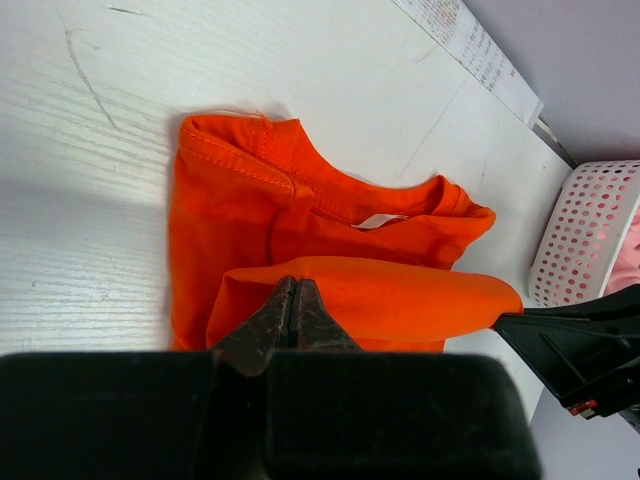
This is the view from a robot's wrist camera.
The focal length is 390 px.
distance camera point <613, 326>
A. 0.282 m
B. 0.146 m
A
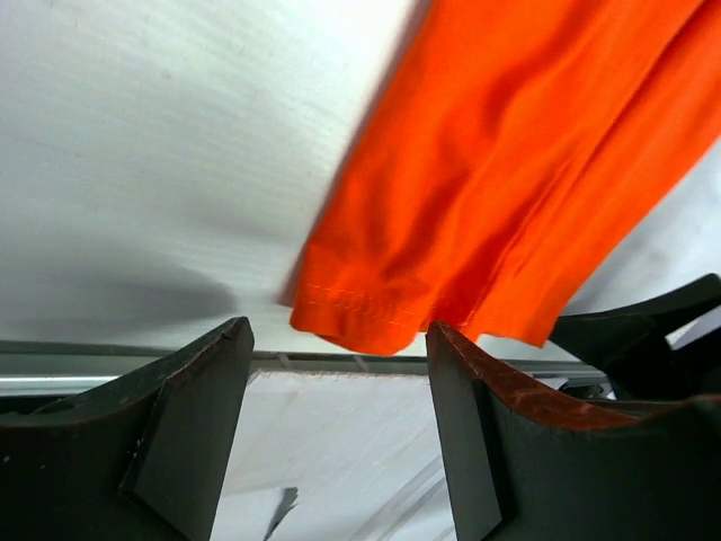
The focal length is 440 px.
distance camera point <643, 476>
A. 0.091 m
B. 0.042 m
B
